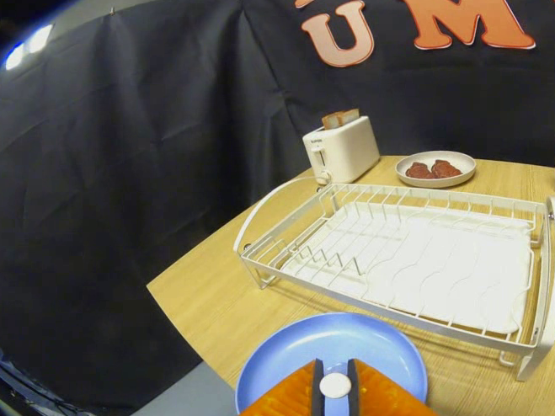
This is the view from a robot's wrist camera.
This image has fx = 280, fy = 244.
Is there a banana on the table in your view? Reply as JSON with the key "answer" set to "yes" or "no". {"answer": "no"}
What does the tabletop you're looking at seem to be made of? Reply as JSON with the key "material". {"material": "wood"}
Which of the two, point (x=522, y=392) or the white toaster near (x=340, y=149), is further from the camera? Format: JSON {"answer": "white toaster near (x=340, y=149)"}
distance from camera to point (x=298, y=61), in meters? Round it. Format: JSON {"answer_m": 0.91}
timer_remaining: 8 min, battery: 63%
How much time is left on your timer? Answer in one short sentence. There are 8 minutes left on my timer.
Please tell me the depth of point (x=325, y=111) as seen from the camera. In meters, please. Round it. Format: JSON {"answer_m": 0.99}
How far away does the blue plate near (x=375, y=341) sit from the point where this was shot, in meters? Round it. Format: JSON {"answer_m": 0.23}
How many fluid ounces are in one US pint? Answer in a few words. 16 fluid ounces
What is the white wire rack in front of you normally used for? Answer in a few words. Drying washed dishes
